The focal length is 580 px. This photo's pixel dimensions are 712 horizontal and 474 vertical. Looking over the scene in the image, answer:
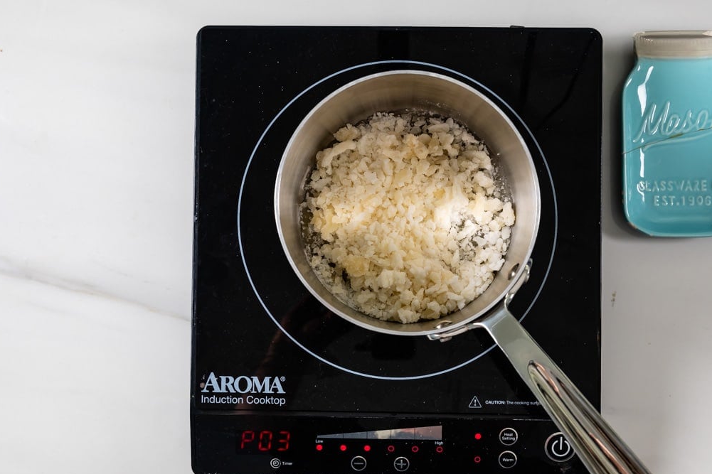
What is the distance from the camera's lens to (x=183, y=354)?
2.01 ft

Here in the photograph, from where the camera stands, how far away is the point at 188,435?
2.01 ft

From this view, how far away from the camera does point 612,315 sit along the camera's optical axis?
584 millimetres

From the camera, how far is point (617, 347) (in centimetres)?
58

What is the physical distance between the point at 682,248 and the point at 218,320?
47 centimetres

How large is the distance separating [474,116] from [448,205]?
0.30 feet

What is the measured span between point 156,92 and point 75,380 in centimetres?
32

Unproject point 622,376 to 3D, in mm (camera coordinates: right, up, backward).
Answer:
(273, -143, -581)

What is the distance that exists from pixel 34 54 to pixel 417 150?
43 centimetres

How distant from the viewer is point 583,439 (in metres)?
0.41

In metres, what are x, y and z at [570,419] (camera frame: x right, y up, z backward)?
(0.16, -0.13, -0.42)

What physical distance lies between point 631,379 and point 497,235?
21 centimetres

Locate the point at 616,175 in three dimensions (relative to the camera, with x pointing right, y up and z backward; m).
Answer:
(0.27, 0.06, -0.58)

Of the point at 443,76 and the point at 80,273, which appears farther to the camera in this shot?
the point at 80,273

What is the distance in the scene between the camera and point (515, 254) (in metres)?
0.52

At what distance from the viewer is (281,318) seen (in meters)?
0.55

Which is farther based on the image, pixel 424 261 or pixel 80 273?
pixel 80 273

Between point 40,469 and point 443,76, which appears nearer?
point 443,76

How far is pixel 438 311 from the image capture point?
20.2 inches

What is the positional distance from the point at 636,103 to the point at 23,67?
64cm

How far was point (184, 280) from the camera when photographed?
0.62m
